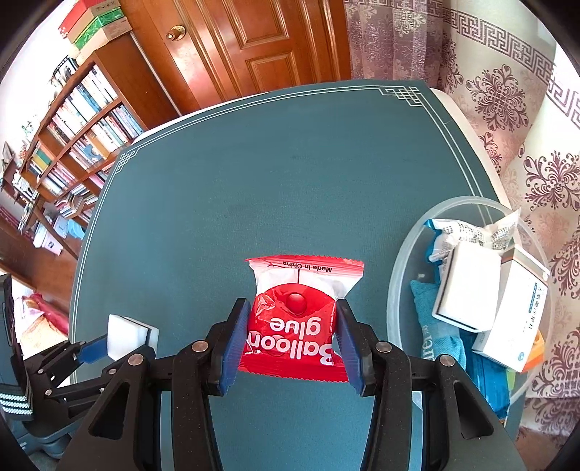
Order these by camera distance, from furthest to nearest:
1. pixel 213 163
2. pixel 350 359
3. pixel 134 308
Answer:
pixel 213 163 → pixel 134 308 → pixel 350 359

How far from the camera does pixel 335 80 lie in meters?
0.721

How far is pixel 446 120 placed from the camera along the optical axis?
25.5cm

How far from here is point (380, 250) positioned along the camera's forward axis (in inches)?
8.29

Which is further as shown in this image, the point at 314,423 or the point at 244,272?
the point at 244,272

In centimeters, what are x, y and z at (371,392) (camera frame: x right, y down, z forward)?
(2.7, 4.9, 6.0)

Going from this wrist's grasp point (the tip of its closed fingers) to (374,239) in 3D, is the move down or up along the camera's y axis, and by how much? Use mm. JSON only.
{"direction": "up", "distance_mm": 42}

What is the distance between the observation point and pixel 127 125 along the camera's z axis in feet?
2.364

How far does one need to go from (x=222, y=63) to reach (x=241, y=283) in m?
0.897

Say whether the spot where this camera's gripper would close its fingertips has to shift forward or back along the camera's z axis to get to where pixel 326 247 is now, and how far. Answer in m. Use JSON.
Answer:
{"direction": "forward", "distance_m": 0.096}

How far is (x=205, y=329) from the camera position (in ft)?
0.717

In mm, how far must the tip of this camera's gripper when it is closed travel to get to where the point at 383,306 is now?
106

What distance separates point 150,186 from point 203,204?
155 mm

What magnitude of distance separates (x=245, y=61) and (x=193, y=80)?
248mm

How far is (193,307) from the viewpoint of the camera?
0.231 metres

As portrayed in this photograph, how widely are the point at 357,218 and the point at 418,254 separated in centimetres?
7.7

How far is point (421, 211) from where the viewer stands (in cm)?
21.5

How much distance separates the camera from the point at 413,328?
165 millimetres

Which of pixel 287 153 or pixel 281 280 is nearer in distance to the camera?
pixel 281 280

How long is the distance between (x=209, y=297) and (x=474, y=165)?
1.265 feet

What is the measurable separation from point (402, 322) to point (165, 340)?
257 mm

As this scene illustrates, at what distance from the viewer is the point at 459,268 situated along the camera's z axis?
0.401ft

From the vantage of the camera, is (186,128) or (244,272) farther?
(186,128)

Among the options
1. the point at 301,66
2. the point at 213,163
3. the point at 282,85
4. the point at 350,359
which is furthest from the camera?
the point at 282,85

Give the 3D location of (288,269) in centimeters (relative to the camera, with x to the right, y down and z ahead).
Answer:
(-0.1, 1.2, 11.4)

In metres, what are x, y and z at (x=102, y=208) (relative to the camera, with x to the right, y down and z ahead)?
(-0.434, -0.084, 0.370)

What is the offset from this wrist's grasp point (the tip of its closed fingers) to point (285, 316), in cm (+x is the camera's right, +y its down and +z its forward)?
(-0.4, -0.2, -2.4)
